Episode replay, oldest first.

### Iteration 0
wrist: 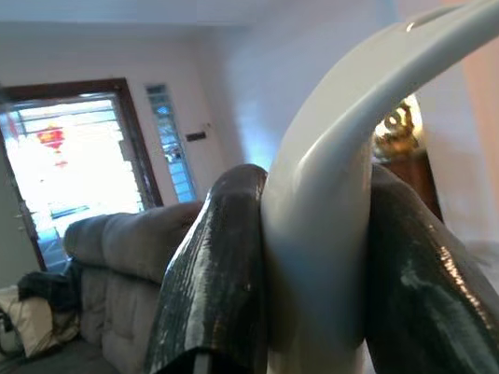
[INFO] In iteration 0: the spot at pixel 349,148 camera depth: 5.8 cm.
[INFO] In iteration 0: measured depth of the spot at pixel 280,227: 6.4 cm.

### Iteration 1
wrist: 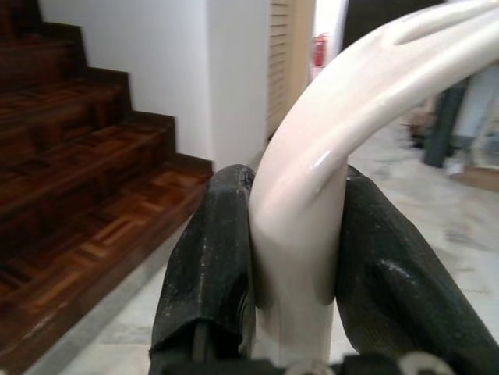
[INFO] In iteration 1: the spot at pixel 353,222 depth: 6.4 cm.
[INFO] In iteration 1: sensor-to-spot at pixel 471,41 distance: 7.5 cm.
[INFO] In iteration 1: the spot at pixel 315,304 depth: 7.3 cm.
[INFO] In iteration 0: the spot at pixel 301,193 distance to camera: 6.1 cm.
